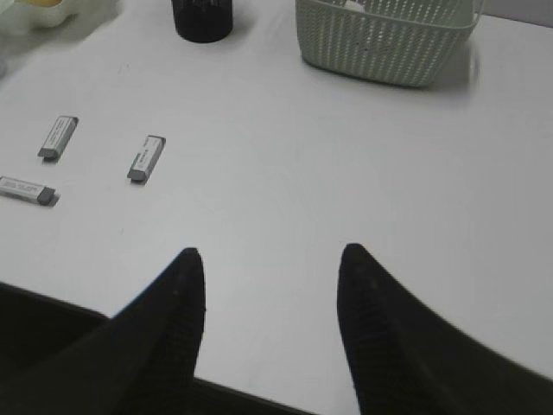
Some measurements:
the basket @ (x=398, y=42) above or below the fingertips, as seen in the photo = Above
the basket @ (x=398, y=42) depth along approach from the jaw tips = 0.375m
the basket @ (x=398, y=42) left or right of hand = Right
